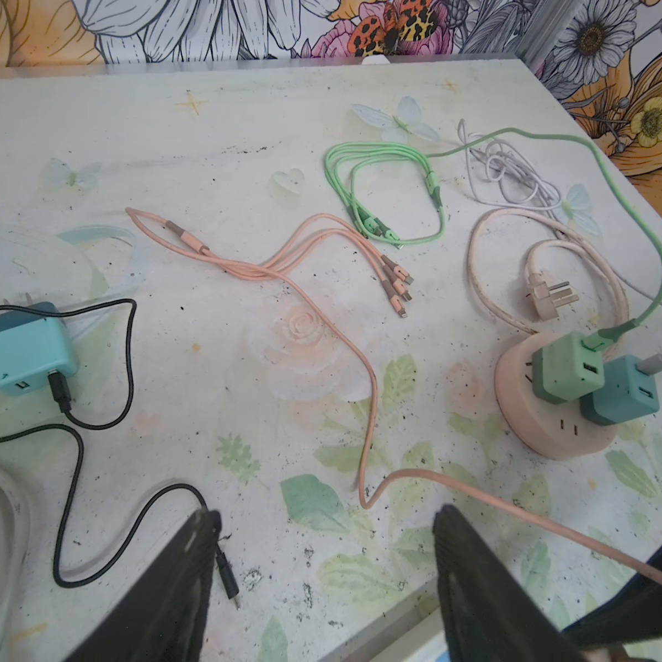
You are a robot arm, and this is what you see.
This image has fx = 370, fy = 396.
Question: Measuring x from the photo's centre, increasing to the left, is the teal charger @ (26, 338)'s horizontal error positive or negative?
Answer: Positive.

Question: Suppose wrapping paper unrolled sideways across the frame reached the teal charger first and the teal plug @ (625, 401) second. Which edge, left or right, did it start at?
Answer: Left.

